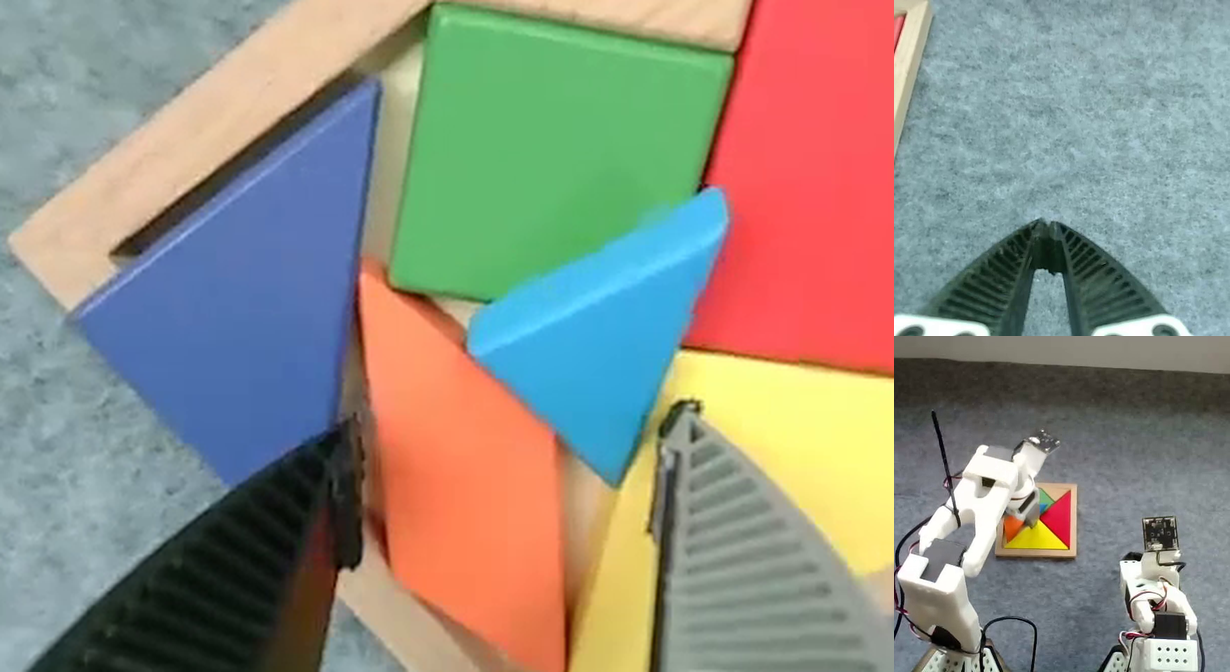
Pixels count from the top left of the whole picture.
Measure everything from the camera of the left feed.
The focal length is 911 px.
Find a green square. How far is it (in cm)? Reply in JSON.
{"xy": [552, 152], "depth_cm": 10.8}
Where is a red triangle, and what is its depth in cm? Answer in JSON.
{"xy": [866, 132], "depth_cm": 10.6}
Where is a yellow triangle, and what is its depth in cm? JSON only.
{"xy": [816, 455], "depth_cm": 12.3}
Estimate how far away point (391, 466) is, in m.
0.13
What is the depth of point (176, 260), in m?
0.12
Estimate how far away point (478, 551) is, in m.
0.13
